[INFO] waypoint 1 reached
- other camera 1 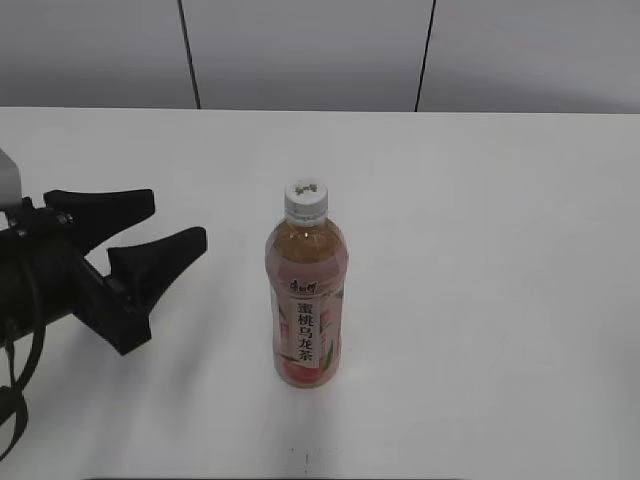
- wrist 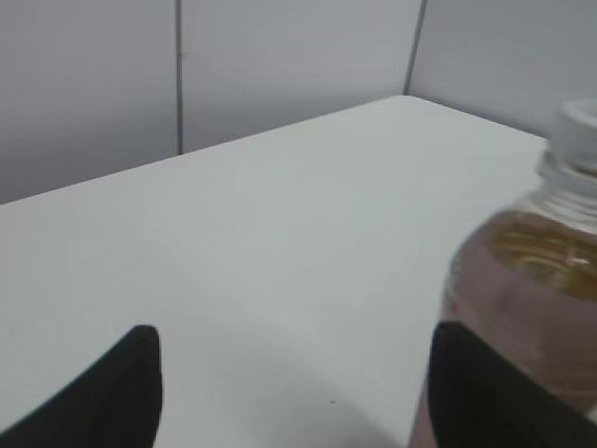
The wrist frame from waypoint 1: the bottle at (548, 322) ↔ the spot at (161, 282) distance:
31.0 centimeters
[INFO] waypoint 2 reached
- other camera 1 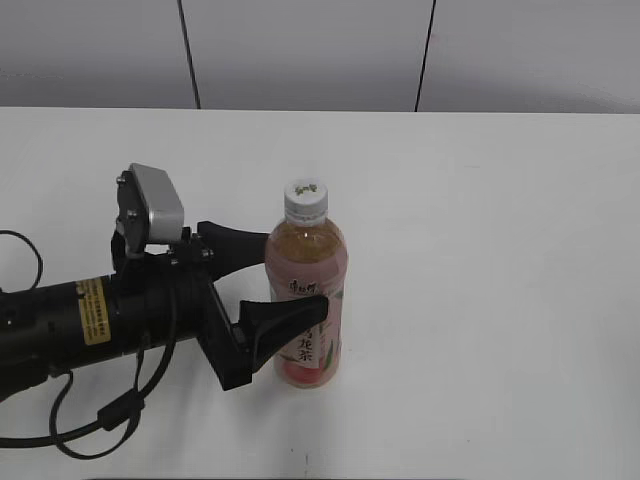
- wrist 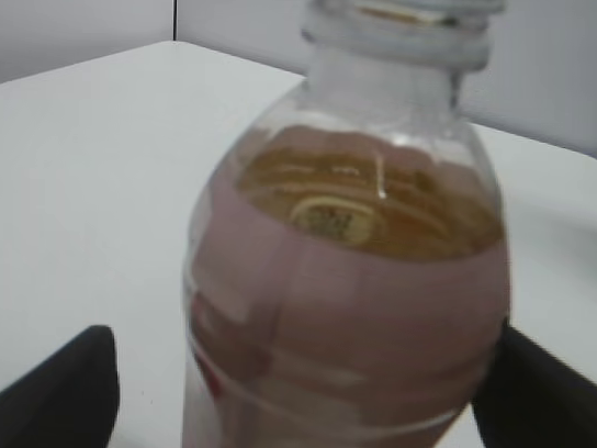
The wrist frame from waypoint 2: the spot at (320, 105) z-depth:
60.2 centimeters
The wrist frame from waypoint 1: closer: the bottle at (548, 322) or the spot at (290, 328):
The bottle at (548, 322)
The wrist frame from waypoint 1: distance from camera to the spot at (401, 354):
36.8 centimeters
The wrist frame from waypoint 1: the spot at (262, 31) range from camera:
69.1 centimeters
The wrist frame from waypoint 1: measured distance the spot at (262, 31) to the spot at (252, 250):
35.8 centimeters
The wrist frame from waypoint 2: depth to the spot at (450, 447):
25.7 centimeters
